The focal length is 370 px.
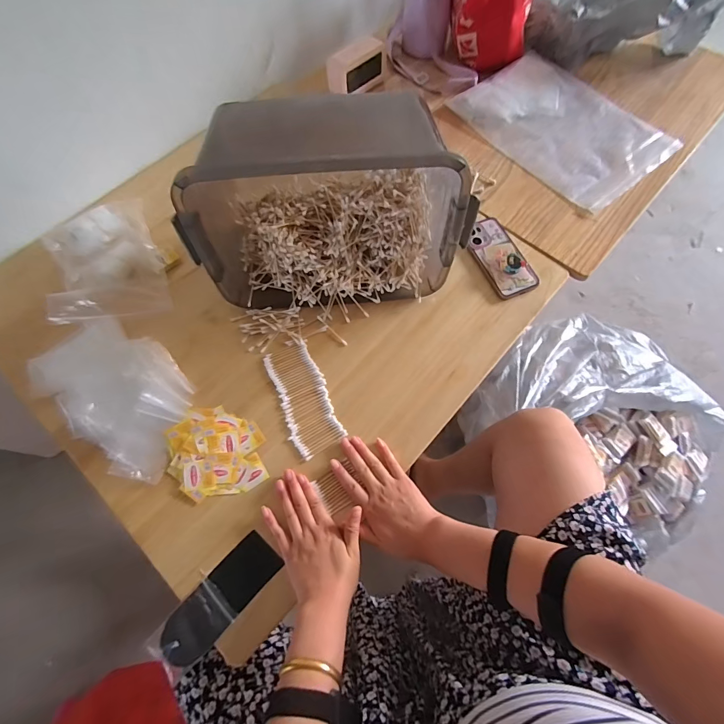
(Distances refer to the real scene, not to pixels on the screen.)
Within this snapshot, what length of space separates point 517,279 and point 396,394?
11.64 inches

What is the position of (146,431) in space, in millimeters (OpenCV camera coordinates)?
(-309, 100, 531)

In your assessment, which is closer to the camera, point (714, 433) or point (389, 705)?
point (389, 705)

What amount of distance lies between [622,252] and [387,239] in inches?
44.26

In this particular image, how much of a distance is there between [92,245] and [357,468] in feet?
1.894

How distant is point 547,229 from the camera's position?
70.1cm

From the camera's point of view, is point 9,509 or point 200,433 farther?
point 9,509

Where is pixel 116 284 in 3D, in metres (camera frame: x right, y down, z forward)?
(-0.408, -0.129, 0.615)

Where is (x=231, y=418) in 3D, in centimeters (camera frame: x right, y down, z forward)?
(-19.6, 8.4, 55.7)

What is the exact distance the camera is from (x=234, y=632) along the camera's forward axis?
1.514 feet

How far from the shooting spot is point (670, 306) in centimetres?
122.0

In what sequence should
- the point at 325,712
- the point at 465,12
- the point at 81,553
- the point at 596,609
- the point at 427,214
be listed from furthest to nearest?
the point at 81,553 → the point at 465,12 → the point at 427,214 → the point at 325,712 → the point at 596,609

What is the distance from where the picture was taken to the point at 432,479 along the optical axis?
83.9cm

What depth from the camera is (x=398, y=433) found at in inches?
21.88

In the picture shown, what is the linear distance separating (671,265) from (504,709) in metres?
1.550

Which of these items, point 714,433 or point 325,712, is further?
point 714,433

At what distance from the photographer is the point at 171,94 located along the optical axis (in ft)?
2.293

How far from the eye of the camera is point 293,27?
2.622ft

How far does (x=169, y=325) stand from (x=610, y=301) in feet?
4.357

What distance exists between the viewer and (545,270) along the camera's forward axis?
65.5 centimetres

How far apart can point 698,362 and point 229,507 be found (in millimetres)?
1382

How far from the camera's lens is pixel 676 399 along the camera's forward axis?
88.1 centimetres

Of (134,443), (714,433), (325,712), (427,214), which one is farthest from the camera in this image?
(714,433)
